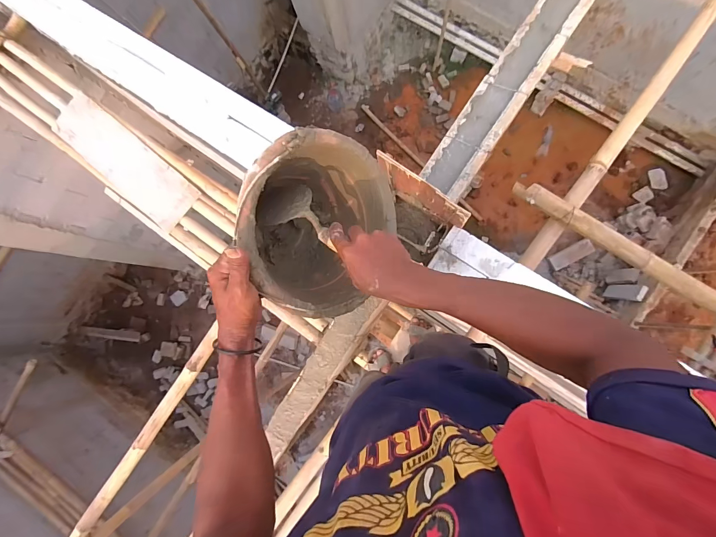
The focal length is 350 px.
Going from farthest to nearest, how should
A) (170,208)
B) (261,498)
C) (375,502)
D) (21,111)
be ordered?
1. (21,111)
2. (170,208)
3. (261,498)
4. (375,502)

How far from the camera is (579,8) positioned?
138.3 cm

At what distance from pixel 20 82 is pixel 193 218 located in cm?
137.7

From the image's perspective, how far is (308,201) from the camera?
19.39 inches

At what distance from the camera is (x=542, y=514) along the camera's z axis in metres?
0.182

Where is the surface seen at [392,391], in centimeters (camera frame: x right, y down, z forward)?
(5.0, 18.1, 51.3)

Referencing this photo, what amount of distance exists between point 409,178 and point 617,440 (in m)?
0.753

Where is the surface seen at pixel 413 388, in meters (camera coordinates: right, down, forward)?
(0.080, 0.173, 0.500)

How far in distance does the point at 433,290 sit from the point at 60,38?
2.520 metres

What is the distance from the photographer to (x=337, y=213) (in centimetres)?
63.4

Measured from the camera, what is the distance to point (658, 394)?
243mm

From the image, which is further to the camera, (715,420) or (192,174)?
(192,174)

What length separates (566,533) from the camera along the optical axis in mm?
168

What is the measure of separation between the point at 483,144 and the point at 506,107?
17.2 centimetres

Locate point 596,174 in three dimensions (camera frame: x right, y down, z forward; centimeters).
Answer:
(99.4, -39.2, 144.8)

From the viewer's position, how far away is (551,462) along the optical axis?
20.8 cm

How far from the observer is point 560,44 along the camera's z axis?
53.48 inches

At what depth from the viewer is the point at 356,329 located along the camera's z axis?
136.1 cm

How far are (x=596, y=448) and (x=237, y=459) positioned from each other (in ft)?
1.112

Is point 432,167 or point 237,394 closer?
point 237,394

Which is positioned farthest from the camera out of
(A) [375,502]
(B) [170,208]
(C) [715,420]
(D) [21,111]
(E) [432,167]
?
(D) [21,111]

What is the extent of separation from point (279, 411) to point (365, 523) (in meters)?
1.228

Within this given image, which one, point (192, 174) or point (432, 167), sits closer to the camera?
point (432, 167)
